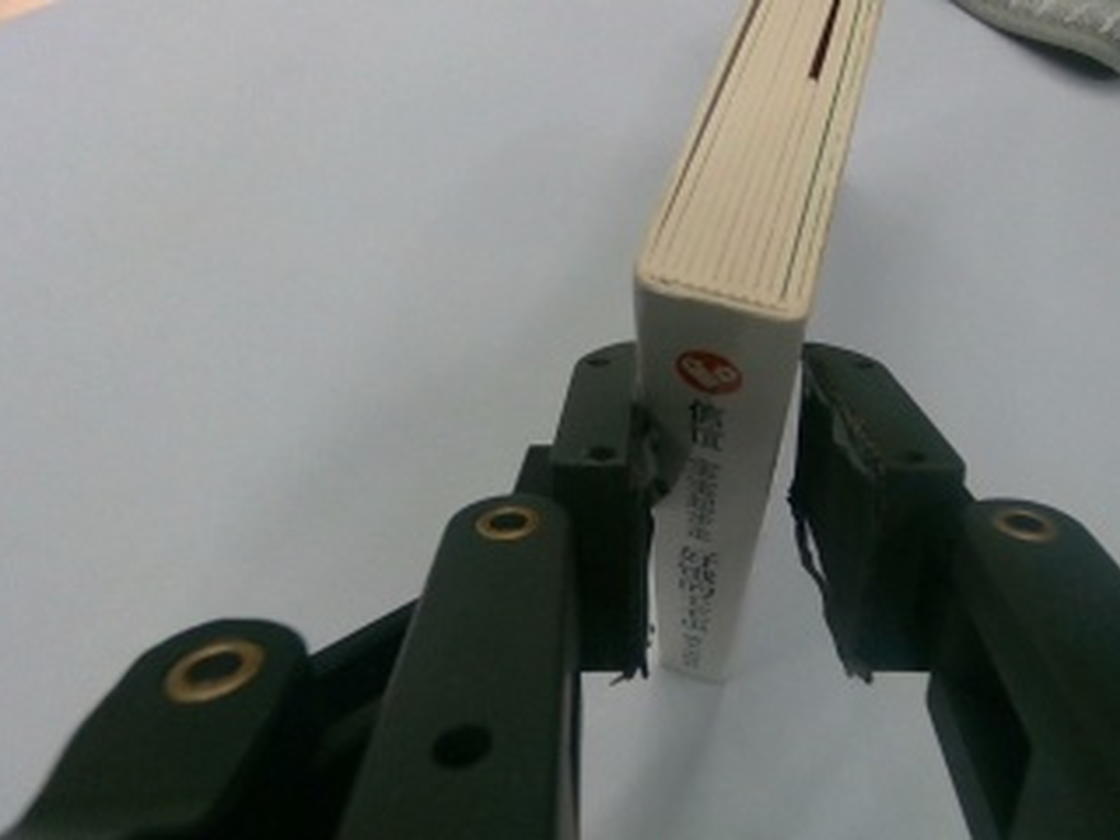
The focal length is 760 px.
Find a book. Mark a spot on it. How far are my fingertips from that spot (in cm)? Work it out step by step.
Where the fingertips would meet: at (744, 463), depth ≈ 11.2 cm
Book: at (757, 264), depth ≈ 7.7 cm
Ahead = object depth - fingertip depth = 7.7 - 11.2 = -3.5 cm
Right of the fingertips ≈ -0.2 cm
Down from the fingertips ≈ -2.2 cm
Total distance = sqrt(ahead^2 + right^2 + down^2) = sqrt((-3.5)^2 + (-0.2)^2 + (-2.2)^2) = 4.1 cm
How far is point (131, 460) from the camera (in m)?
0.20
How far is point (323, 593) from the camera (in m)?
0.18
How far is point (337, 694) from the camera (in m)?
0.07
